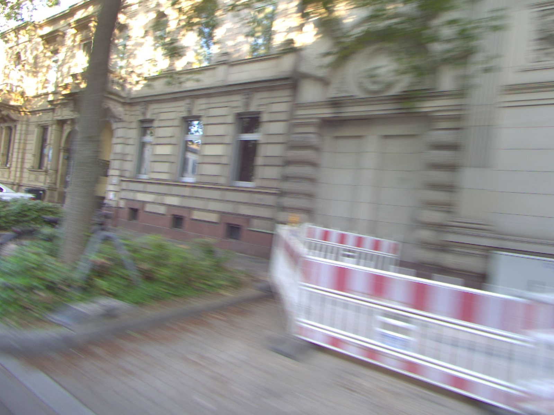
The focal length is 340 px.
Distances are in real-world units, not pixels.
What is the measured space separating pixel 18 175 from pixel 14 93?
539 cm

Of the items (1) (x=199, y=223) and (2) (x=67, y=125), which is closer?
(1) (x=199, y=223)

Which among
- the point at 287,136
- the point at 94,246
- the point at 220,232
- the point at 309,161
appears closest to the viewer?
the point at 94,246

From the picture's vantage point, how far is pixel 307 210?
28.9ft

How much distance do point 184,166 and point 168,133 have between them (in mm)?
1193

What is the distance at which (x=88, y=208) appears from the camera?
433 centimetres

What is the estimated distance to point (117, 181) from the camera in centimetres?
1366

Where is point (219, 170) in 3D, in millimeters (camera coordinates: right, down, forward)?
(-1770, -1100, 10747)

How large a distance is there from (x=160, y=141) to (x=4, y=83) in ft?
52.6

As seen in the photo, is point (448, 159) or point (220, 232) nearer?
point (448, 159)

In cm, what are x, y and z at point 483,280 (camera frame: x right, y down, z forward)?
(389, 133, 621)

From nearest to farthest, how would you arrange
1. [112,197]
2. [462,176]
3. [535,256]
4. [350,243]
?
[535,256]
[462,176]
[350,243]
[112,197]

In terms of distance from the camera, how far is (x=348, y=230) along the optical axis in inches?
332

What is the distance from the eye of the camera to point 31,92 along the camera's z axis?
19587 millimetres

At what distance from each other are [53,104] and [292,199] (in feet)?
45.8

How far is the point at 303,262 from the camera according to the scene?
4.02 metres

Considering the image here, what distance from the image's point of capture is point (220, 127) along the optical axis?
35.7ft

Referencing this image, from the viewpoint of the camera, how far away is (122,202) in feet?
44.5

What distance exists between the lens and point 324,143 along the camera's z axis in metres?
8.98

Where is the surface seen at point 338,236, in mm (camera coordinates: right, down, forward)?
(1453, 665, 7980)

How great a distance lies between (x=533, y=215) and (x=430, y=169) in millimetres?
2128

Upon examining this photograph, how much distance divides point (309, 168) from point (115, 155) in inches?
349

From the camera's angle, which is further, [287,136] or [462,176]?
[287,136]
